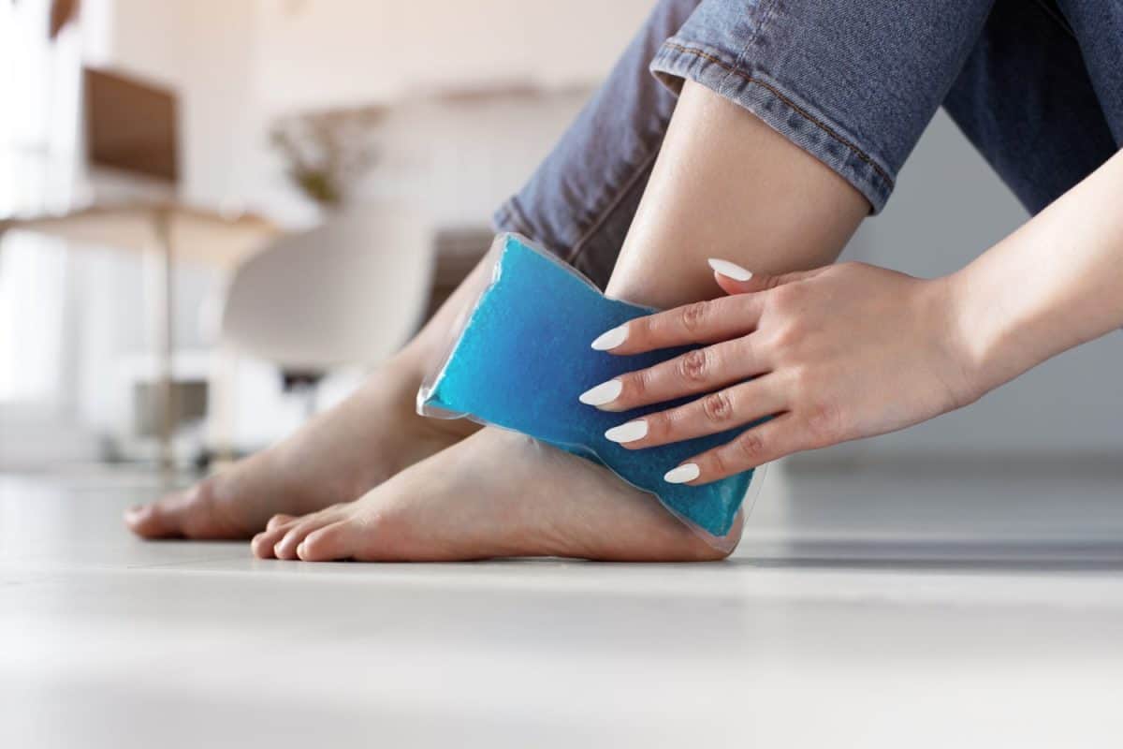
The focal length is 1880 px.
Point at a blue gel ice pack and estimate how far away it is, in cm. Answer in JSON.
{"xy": [561, 365], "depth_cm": 89.8}
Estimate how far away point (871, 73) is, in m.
0.873
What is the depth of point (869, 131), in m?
0.878
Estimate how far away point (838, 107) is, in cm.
87.1
